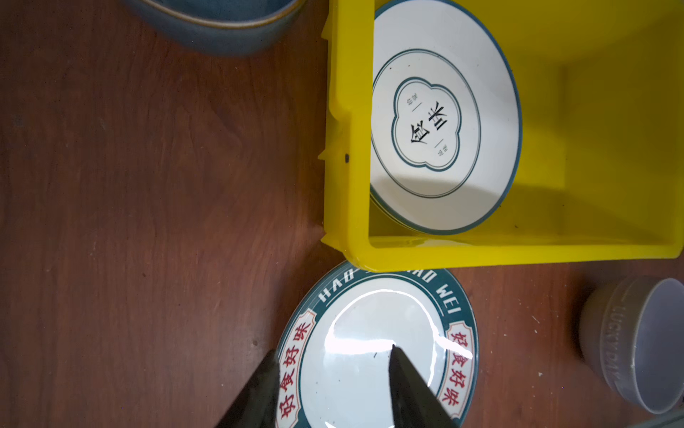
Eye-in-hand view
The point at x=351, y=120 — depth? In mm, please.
124
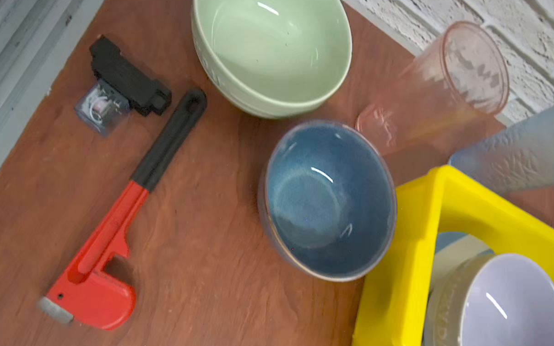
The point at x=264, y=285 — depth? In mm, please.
307
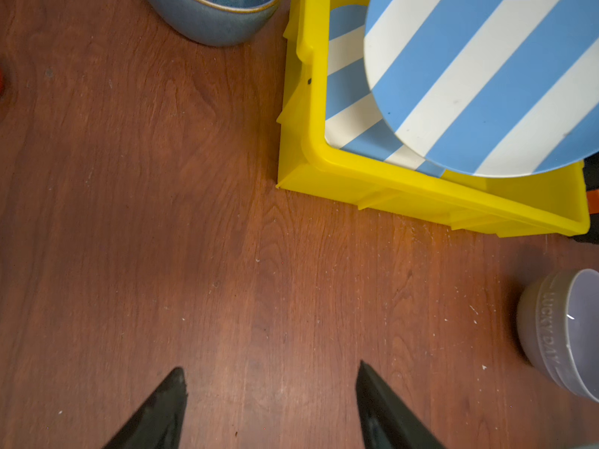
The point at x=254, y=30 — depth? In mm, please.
230
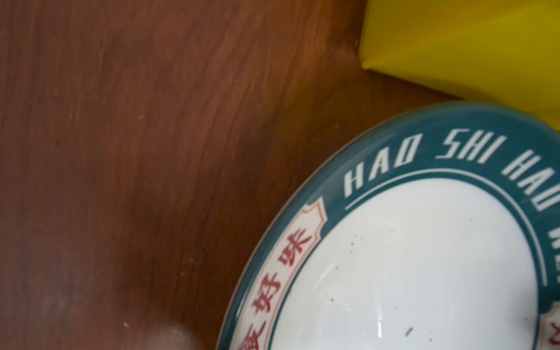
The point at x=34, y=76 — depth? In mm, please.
97
